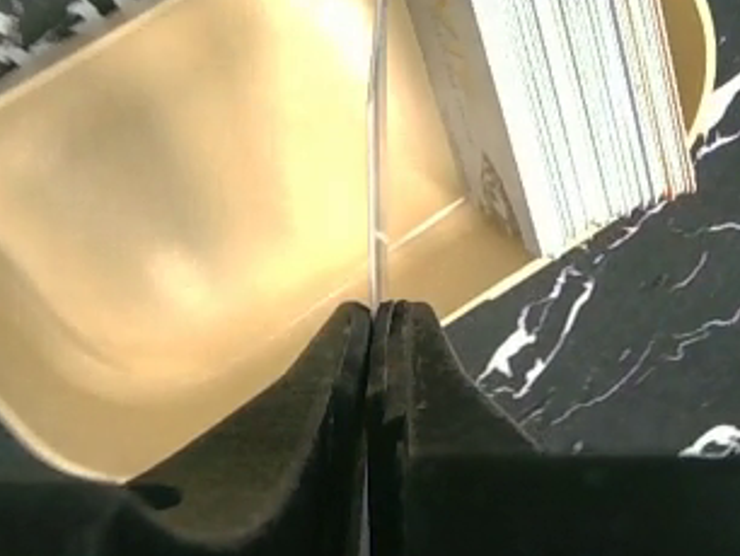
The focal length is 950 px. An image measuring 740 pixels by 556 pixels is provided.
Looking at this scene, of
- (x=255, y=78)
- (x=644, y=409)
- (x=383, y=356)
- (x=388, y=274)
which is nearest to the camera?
(x=383, y=356)

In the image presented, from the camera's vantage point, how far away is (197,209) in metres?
0.249

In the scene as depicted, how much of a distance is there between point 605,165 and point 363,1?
2.96 inches

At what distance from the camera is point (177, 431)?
240mm

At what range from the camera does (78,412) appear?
237mm

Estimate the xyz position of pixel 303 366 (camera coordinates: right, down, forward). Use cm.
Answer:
(-0.7, 1.0, 11.0)

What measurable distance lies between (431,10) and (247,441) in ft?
0.518

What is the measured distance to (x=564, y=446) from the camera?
31.4 cm

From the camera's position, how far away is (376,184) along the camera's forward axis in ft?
0.846

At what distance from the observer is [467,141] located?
240mm

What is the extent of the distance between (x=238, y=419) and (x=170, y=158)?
0.517 ft

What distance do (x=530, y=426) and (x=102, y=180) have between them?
0.153m

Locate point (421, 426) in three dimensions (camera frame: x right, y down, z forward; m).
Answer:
(0.005, 0.014, 0.092)

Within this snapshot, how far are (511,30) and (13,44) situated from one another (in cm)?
11.9

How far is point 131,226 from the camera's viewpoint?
248 mm

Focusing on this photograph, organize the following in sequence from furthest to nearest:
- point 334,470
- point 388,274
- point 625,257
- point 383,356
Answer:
point 625,257 > point 388,274 > point 383,356 > point 334,470

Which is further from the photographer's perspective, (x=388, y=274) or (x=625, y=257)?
(x=625, y=257)

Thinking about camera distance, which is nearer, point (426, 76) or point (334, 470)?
point (334, 470)

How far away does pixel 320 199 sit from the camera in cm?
25.5

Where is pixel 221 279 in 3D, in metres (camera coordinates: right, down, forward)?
(-0.039, 0.000, 0.256)

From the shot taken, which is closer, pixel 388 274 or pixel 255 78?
pixel 255 78

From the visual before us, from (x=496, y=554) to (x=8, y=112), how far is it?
0.218m

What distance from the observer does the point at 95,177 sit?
0.242 m
